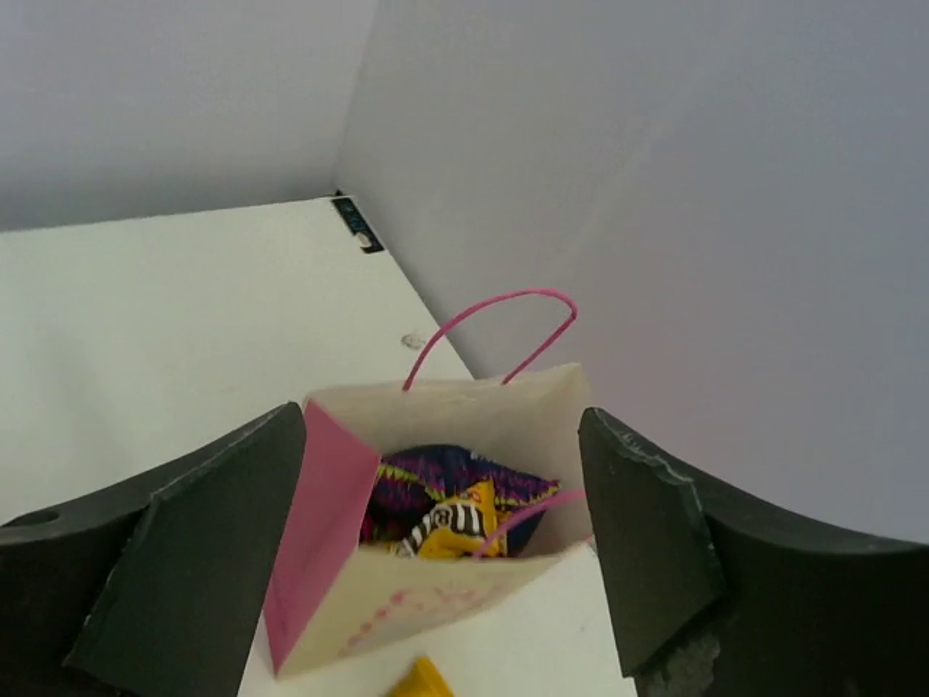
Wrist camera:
Moving straight along its axis, the tool tip reaches the level of the dark-blue bag @ 443,472 after 11.7 centimetres.
In the left-right direction, the yellow pack @ 460,532 is displaced from the claw by 0.3 centimetres right.
The remaining forward travel before the fingers are even with the yellow pack @ 460,532 is 7.5 centimetres.
